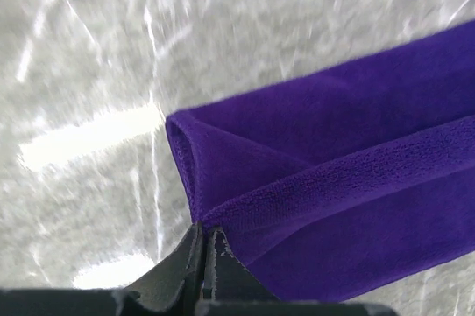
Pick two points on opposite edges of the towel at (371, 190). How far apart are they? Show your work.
True span ≈ 15.4 cm
Opposite edges: (333, 67), (398, 278)
Span in pixels = sqrt((398 - 333)^2 + (278 - 67)^2) = 221 px
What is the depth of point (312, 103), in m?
0.223
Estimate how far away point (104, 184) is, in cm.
21.9
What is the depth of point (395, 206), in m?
0.236
